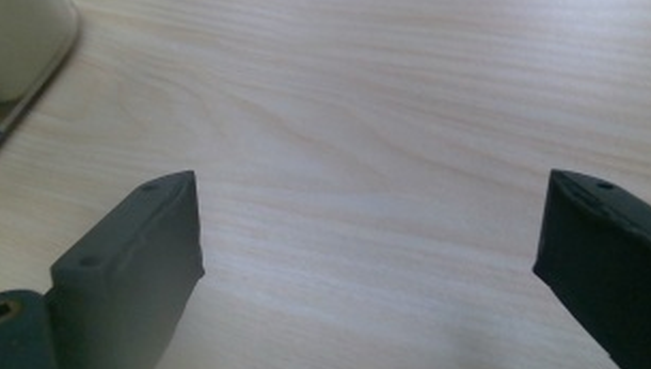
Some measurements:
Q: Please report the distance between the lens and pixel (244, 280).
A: Approximately 14.8 cm
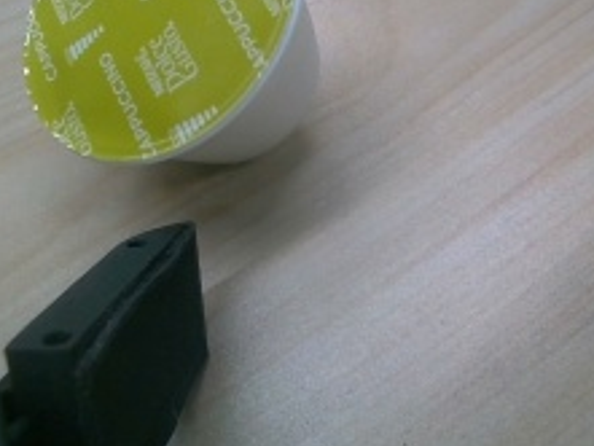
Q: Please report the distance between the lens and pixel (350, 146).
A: Approximately 12.7 cm
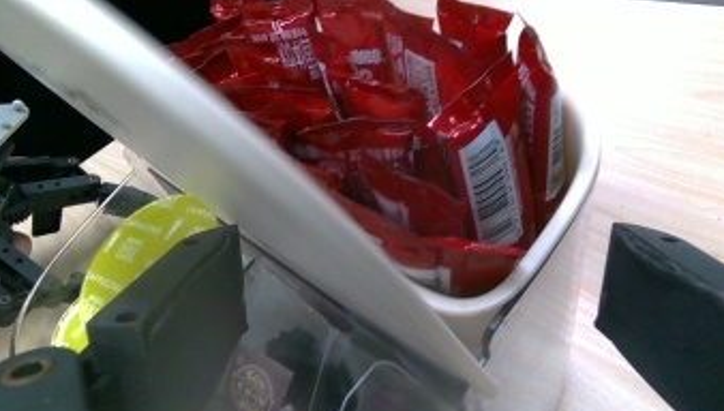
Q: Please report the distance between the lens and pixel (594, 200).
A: Approximately 26.1 cm
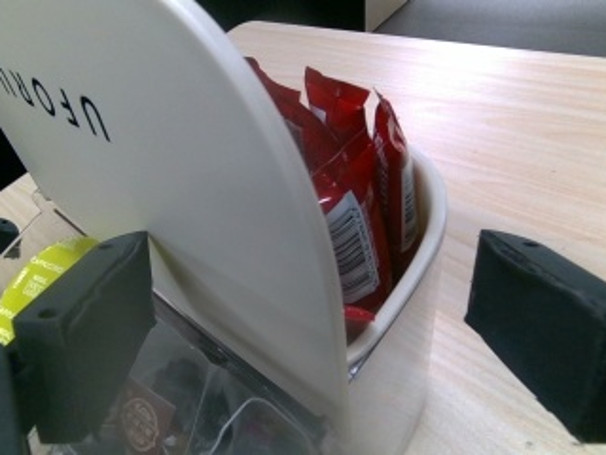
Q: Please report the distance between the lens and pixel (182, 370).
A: Approximately 12.8 cm
